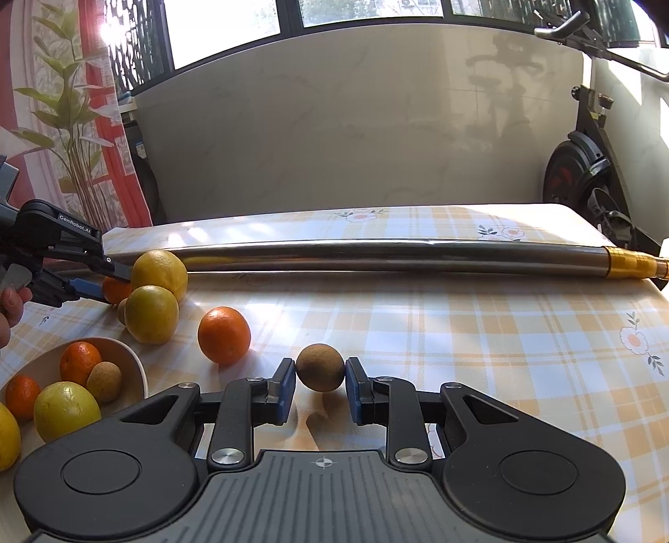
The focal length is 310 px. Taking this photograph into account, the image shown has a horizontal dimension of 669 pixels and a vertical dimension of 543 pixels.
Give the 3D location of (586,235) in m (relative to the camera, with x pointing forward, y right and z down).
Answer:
(0.277, 0.329, -0.070)

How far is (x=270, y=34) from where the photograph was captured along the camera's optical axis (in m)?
1.141

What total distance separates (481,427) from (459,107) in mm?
1367

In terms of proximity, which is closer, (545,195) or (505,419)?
(505,419)

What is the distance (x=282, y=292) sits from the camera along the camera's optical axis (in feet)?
0.876

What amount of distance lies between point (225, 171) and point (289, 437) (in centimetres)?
155.8

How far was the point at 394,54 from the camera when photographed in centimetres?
97.8

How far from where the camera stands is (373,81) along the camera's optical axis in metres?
1.071

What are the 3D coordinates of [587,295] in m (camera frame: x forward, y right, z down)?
(0.191, 0.225, 0.003)

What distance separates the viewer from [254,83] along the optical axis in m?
1.179

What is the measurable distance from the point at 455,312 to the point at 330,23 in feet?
4.917

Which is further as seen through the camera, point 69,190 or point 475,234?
point 69,190

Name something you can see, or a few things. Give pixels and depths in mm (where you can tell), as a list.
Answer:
- small orange (114, 290): 278 mm
- beige bowl (135, 362): 172 mm
- long steel pipe (376, 250): 255 mm
- exercise bike (586, 166)
- round brown fruit (320, 367): 131 mm
- larger orange (225, 334): 190 mm

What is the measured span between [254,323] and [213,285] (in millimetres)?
87

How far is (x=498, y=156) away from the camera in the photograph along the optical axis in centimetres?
109.5

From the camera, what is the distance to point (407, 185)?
4.240ft

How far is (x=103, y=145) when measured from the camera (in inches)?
30.52

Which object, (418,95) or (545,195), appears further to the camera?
(418,95)
